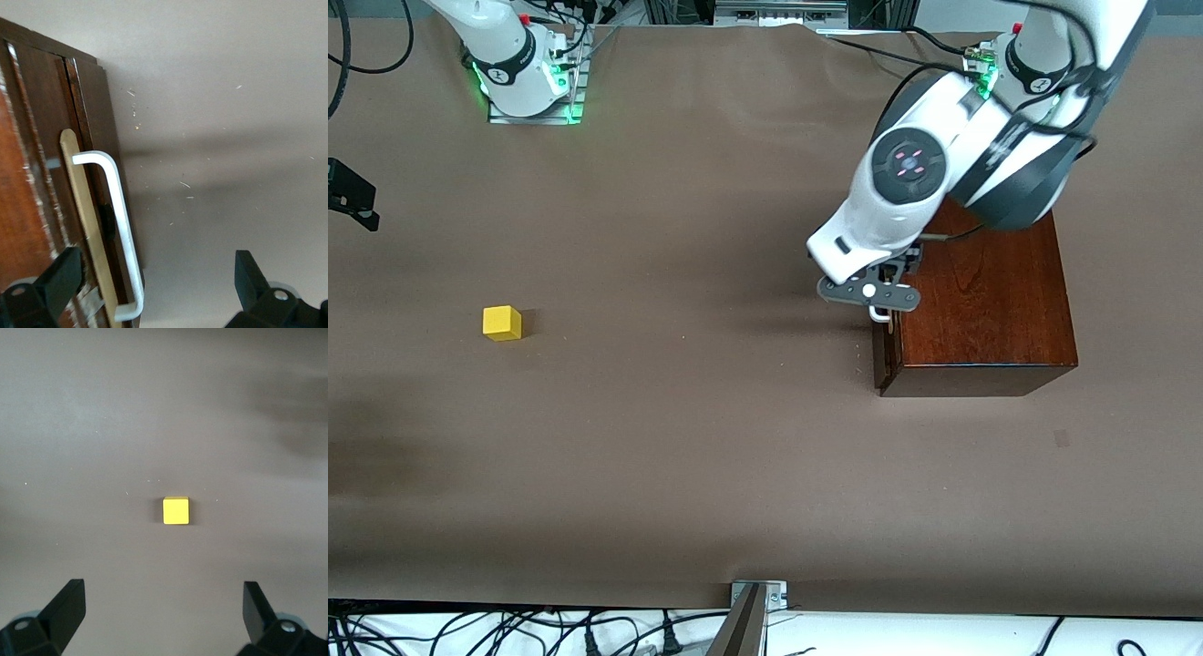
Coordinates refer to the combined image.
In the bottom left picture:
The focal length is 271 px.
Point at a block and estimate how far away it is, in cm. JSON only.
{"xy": [176, 510], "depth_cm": 53.5}
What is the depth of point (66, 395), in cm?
55.8
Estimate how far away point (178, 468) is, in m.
0.573
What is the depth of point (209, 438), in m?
0.566
